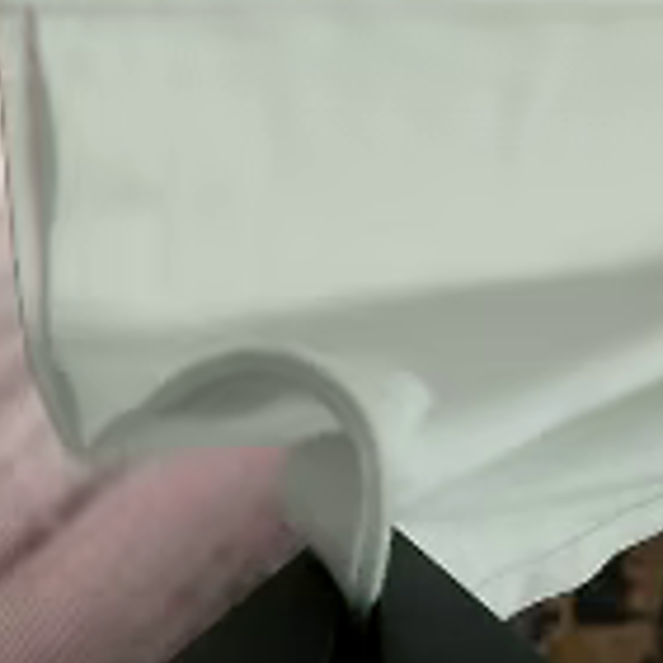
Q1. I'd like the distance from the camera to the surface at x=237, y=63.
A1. That's 25.8 cm.

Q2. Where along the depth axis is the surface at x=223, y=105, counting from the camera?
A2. The surface at x=223, y=105 sits about 26.0 cm away.

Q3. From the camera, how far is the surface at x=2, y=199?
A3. The depth is 25.9 cm.

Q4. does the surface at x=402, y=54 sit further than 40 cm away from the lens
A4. no

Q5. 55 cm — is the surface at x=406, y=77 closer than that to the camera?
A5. yes

